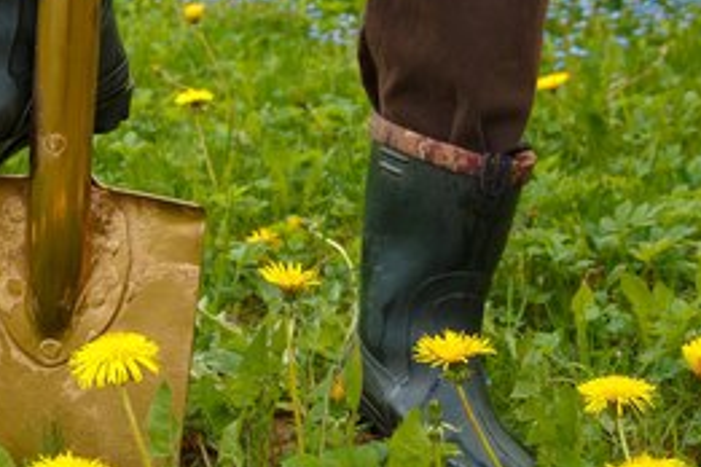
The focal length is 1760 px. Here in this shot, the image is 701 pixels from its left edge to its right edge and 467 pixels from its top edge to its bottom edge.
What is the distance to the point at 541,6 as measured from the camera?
1.78 meters

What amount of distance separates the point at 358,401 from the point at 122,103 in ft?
1.43

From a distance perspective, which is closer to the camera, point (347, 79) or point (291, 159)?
point (291, 159)

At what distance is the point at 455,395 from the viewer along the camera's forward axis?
5.66ft

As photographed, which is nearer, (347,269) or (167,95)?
(347,269)

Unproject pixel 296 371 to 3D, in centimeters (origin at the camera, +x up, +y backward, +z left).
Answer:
(-15, -188, 6)

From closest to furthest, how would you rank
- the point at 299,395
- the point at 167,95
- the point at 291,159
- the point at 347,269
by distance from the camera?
the point at 299,395, the point at 347,269, the point at 291,159, the point at 167,95

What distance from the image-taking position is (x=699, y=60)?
3.86 m

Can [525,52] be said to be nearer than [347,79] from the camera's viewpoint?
Yes

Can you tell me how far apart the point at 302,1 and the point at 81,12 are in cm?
286

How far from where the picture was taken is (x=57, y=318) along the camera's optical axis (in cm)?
169

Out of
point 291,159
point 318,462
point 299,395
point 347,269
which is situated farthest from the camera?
point 291,159

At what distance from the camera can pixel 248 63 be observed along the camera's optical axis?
3.62 meters

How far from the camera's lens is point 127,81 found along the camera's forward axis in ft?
6.14

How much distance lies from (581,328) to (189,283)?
1.75 feet

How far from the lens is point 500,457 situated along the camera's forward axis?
167 centimetres

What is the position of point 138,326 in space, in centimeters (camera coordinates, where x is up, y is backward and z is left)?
(-9, -170, 21)

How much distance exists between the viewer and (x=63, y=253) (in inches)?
65.2

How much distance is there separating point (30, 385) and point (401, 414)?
366mm

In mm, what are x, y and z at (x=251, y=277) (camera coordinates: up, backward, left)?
(-58, -2304, 130)

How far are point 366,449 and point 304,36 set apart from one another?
104 inches

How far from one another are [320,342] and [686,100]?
1581mm

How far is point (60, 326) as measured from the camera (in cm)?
170
